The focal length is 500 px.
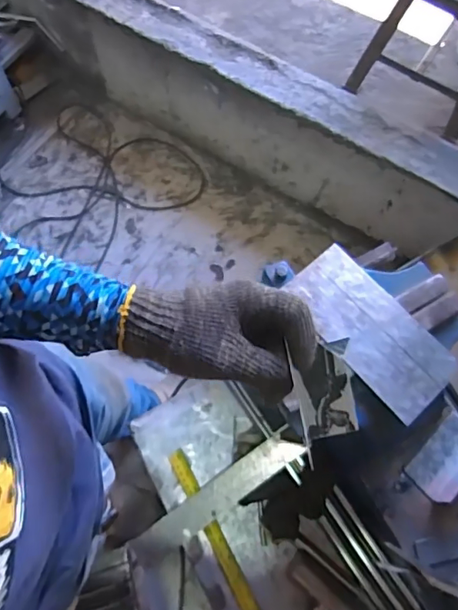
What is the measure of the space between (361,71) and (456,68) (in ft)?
1.245

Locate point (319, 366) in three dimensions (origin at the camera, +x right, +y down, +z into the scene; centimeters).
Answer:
(7.4, 4.9, 41.7)

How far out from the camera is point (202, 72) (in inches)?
49.37

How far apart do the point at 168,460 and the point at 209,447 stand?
6.4 cm

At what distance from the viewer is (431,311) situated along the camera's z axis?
61.2cm

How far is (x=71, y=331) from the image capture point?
38.7 centimetres

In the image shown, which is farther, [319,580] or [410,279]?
[319,580]

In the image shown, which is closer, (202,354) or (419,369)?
(202,354)

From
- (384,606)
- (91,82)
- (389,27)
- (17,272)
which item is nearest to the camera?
(17,272)

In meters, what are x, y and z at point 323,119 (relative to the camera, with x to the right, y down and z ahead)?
(0.233, -0.457, 1.190)

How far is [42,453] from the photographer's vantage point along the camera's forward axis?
15.74 inches

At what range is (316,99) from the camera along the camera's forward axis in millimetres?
1209

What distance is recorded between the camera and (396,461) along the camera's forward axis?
62.4 centimetres

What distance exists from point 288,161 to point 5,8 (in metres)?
0.956

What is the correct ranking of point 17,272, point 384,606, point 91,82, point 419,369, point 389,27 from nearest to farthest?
point 17,272, point 419,369, point 384,606, point 389,27, point 91,82

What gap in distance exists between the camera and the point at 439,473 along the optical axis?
2.095 ft

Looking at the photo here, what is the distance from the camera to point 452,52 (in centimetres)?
143.7

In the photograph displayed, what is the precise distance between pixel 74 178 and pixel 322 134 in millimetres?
770

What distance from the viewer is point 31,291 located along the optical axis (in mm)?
370

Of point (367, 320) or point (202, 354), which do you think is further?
point (367, 320)

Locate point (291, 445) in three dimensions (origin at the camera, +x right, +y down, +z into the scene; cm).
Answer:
(9.2, 20.2, 76.7)

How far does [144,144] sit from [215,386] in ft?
3.336

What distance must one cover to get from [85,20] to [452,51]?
1081 mm
